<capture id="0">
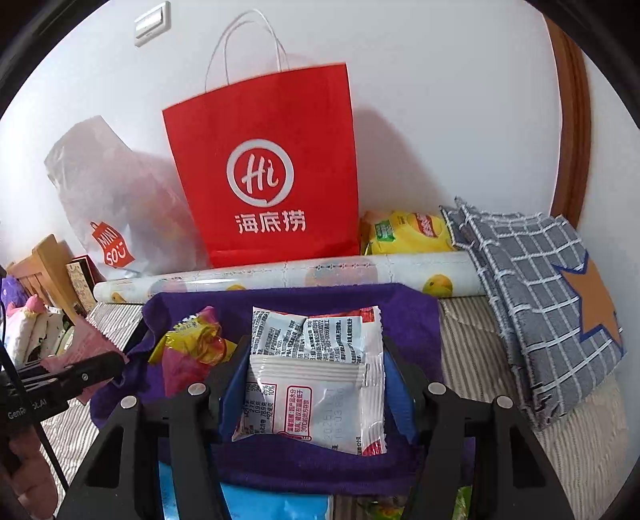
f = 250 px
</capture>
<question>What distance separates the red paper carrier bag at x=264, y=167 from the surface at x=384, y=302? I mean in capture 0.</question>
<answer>20.4 centimeters</answer>
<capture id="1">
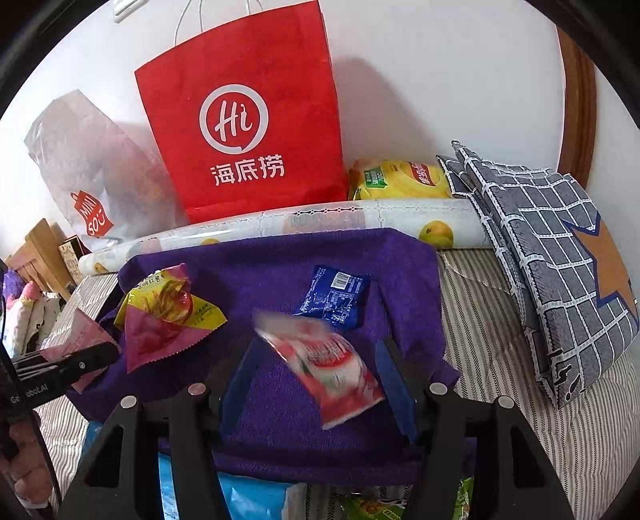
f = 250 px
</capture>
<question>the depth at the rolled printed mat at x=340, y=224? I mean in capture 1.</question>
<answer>23.9 centimeters</answer>
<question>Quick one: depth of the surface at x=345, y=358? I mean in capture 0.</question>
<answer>9.9 centimeters</answer>
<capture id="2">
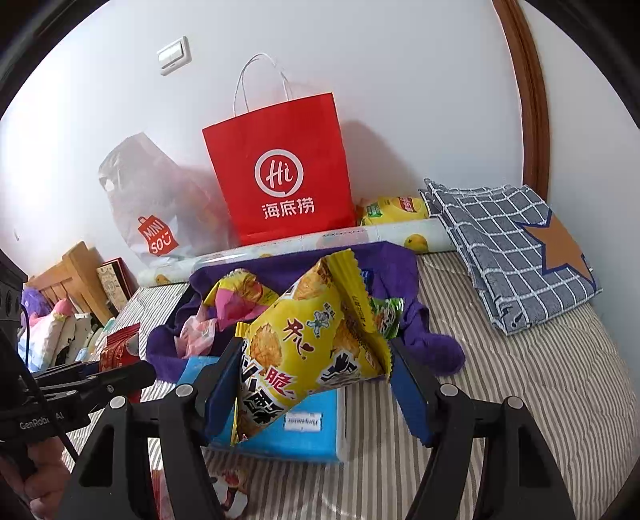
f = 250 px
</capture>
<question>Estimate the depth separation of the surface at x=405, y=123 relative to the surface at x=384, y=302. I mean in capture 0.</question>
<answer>4.9 centimeters</answer>
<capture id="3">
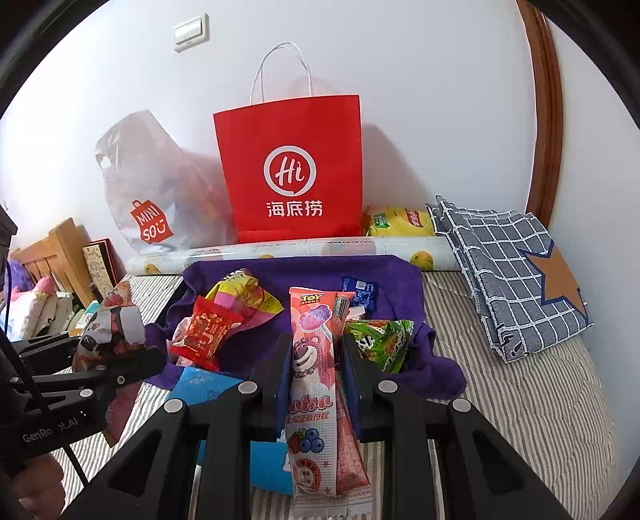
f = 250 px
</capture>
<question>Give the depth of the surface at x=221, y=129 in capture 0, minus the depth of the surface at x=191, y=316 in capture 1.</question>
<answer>3.5 centimeters</answer>
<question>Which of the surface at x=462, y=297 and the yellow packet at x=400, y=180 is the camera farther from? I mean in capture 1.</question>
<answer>the yellow packet at x=400, y=180</answer>
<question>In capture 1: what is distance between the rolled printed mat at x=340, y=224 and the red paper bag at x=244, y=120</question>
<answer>15.4 centimeters</answer>
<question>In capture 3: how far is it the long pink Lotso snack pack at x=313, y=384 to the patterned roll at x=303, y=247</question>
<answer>30.0 centimeters</answer>
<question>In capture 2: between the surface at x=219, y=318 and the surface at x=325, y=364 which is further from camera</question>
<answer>the surface at x=219, y=318</answer>
